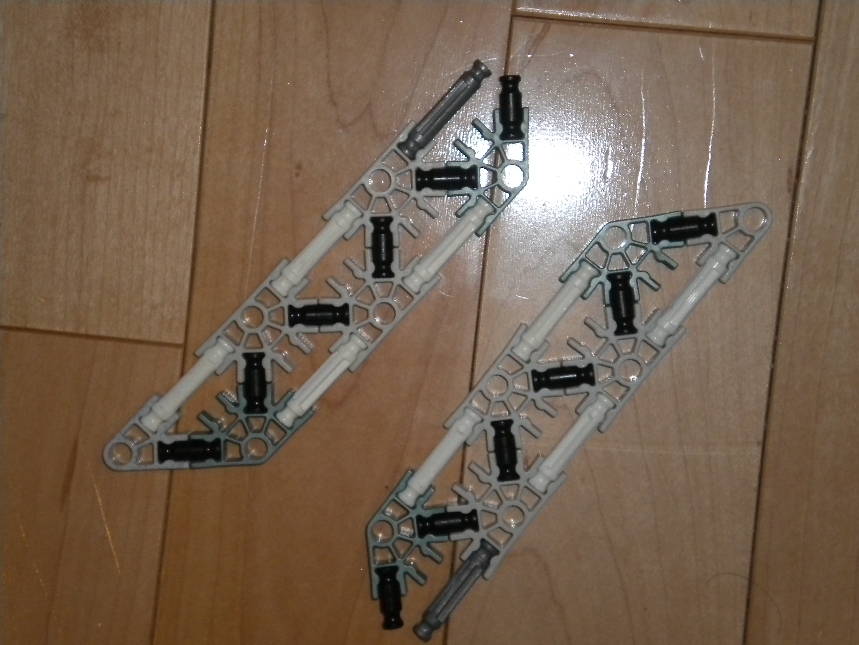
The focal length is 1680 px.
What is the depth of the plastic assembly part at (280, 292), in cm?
47.4
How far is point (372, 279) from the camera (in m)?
0.470
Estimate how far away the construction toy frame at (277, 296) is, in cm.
47.4
